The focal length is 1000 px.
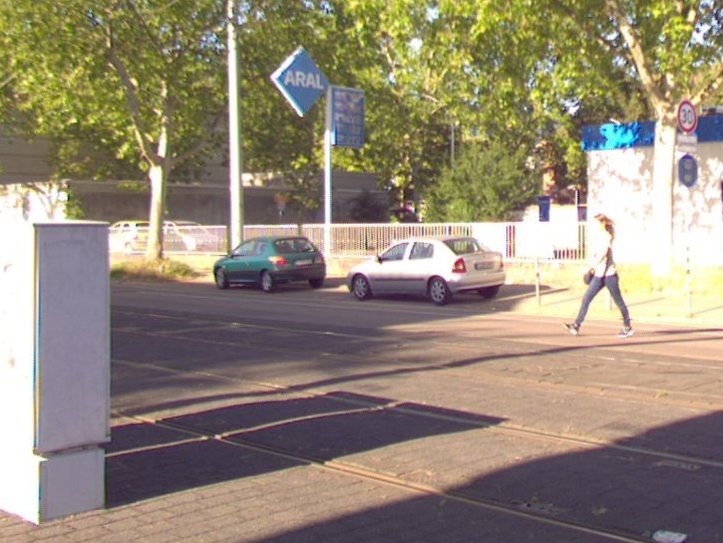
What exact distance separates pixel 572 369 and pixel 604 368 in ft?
1.16

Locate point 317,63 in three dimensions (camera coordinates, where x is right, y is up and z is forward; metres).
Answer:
(-1.35, 6.62, 33.20)

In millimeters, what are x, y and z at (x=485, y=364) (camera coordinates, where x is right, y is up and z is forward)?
(1258, -902, 9957)

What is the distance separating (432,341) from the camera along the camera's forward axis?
1250 cm

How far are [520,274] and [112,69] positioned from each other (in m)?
18.0

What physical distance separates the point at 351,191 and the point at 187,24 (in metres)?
26.8

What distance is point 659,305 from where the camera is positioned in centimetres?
1882

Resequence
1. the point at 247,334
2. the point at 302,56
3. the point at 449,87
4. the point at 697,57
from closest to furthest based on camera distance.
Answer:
1. the point at 247,334
2. the point at 697,57
3. the point at 302,56
4. the point at 449,87

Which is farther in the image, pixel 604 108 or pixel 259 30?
pixel 604 108

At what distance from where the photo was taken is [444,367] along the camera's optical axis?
10.1 metres

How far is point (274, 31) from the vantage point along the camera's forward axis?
129ft

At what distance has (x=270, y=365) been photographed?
1047cm

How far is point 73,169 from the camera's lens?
243 ft

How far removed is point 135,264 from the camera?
40516mm

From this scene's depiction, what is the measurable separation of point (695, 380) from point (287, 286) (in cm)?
1853

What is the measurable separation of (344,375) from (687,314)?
32.8ft

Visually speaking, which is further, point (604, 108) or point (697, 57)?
point (604, 108)

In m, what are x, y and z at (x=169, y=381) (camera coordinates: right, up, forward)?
(-1.69, -0.97, 9.62)

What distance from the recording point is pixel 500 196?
31455 millimetres

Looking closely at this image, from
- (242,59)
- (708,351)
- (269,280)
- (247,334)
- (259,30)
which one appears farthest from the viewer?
(242,59)

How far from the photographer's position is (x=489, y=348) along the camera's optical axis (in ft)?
38.0

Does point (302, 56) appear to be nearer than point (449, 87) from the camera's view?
Yes

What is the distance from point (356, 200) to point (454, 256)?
37250 millimetres
